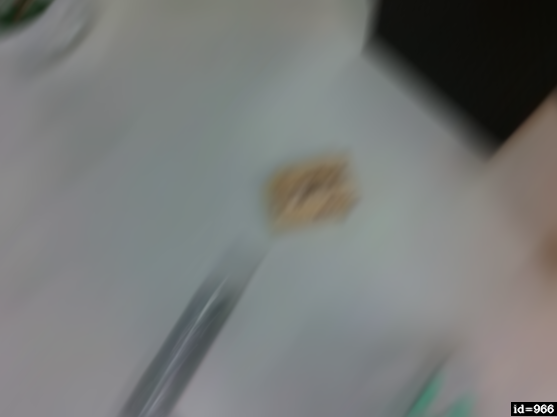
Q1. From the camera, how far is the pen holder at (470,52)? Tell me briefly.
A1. Maybe 17.6 cm.

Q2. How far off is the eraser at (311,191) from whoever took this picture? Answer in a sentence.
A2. The camera is 19.8 cm from the eraser at (311,191).

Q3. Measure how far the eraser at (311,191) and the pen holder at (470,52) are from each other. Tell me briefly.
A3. Best guess: 7.2 cm.

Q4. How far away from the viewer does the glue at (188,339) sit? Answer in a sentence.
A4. It's 19.8 cm away.

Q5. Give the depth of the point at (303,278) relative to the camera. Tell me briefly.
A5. Approximately 20.3 cm.

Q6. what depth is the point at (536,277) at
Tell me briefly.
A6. About 19.7 cm from the camera.

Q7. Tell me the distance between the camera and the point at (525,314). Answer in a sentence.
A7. It's about 19.4 cm away.

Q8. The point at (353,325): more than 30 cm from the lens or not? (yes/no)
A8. No.

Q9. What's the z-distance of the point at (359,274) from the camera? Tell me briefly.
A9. Around 20.2 cm.

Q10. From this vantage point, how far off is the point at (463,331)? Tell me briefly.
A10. Around 19.4 cm.

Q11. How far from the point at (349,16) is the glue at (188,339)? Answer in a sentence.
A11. It's about 15.4 cm.

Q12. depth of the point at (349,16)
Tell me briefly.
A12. Estimated at 23.6 cm.

